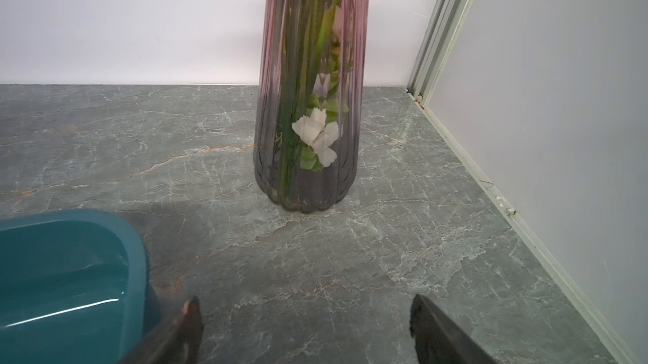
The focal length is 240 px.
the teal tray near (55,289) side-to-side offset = left: 0.150 m
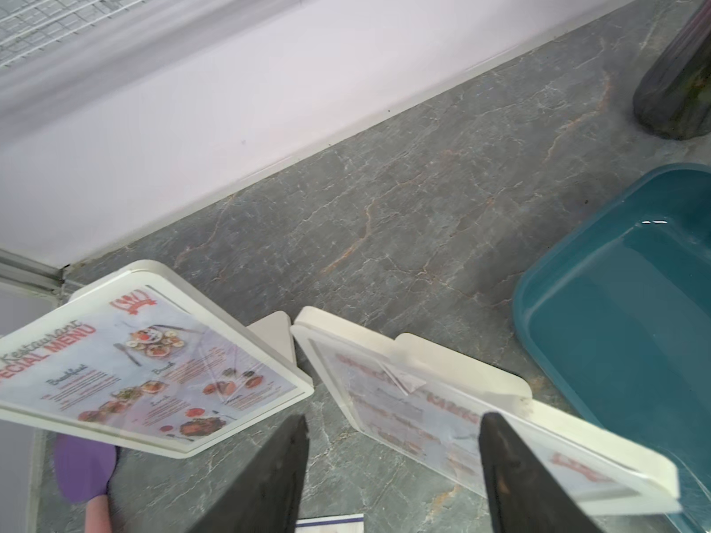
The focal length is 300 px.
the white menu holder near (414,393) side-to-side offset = right: 0.014 m
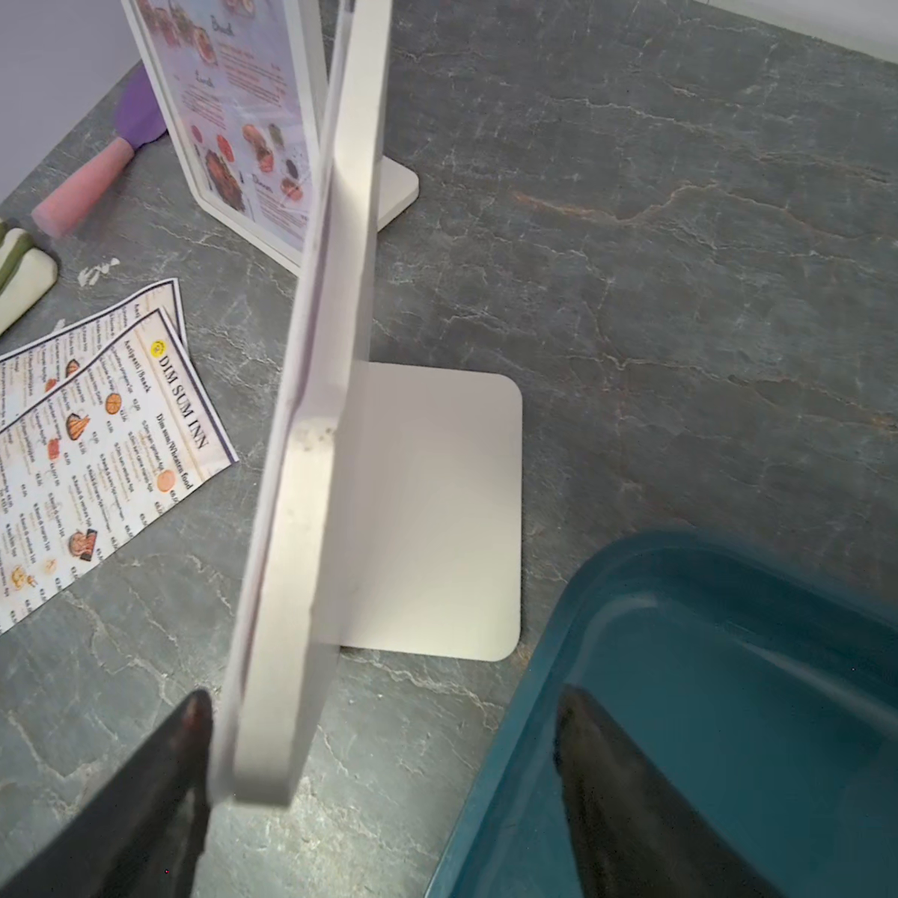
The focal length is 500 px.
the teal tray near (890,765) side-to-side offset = right: 0.211 m
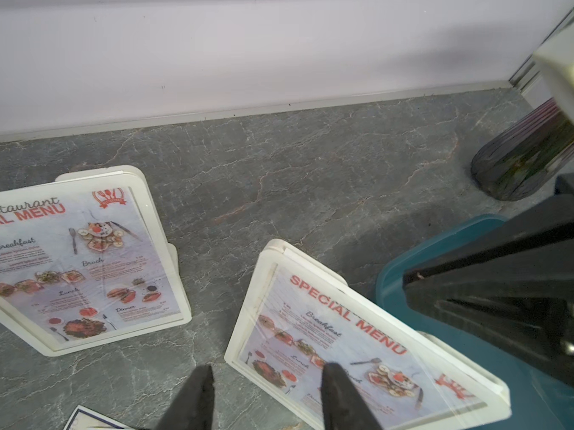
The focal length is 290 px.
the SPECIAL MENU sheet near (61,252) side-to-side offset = left: 0.165 m
